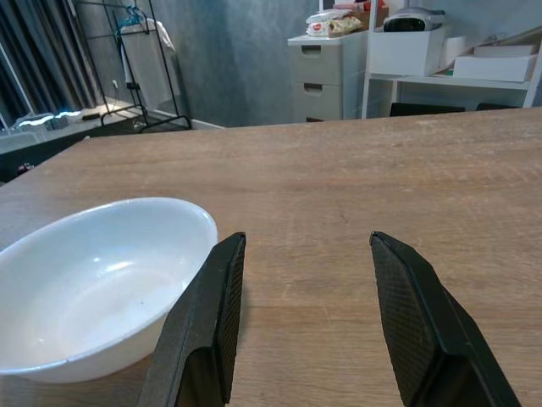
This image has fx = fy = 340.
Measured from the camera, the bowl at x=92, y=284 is 248 millimetres away.
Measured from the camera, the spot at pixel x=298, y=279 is 237 millimetres away.
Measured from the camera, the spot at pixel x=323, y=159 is 422 millimetres away.
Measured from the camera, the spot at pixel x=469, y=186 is 327 millimetres away.
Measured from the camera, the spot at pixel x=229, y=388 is 75 millimetres away.
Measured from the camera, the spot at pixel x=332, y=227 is 291 millimetres away.
